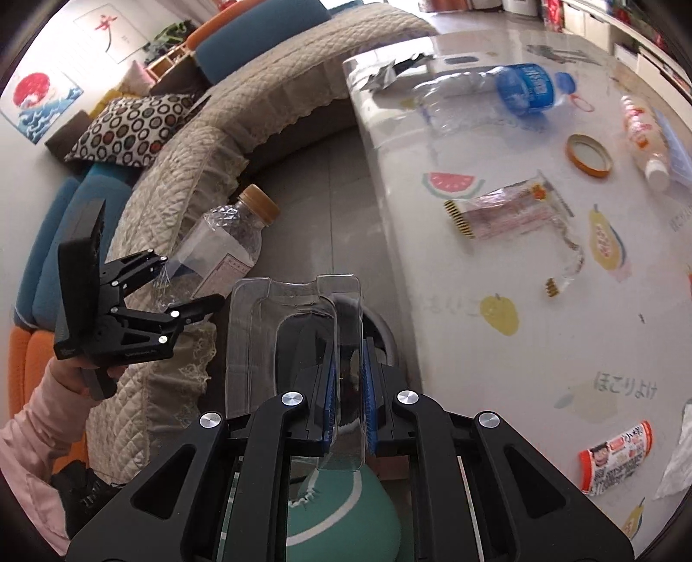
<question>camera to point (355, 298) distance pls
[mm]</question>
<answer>123 mm</answer>
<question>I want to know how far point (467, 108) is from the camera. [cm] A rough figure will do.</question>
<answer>26 cm</answer>
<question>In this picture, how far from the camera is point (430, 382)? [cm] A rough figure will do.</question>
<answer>18 cm</answer>
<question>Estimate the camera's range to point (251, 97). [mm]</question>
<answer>698 mm</answer>
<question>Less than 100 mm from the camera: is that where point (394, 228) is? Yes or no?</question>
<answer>no</answer>
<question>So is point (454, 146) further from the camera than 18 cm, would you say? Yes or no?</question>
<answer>yes</answer>
